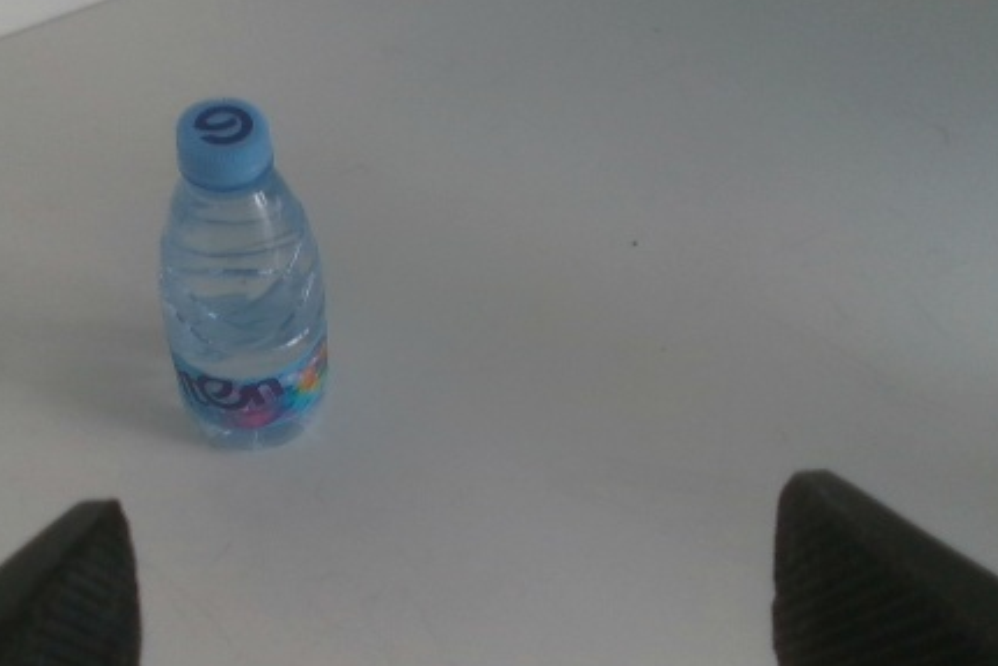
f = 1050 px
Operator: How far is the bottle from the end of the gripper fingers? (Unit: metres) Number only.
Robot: 0.282
